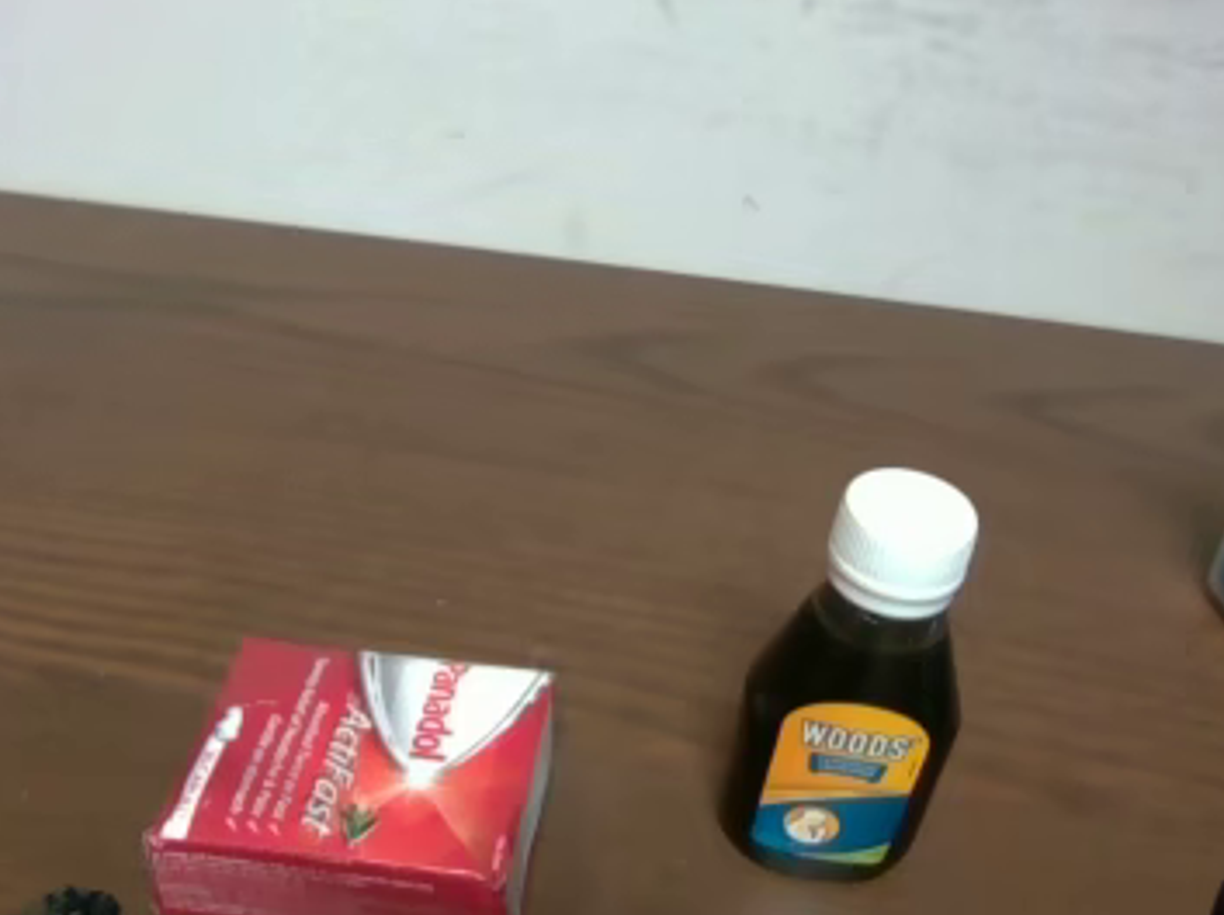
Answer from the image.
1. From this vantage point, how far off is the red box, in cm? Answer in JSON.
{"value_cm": 26.1}
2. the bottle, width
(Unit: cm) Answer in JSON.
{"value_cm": 4.7}
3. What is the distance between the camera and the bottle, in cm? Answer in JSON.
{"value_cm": 26.2}
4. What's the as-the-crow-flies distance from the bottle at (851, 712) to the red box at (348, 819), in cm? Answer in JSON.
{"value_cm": 11.9}
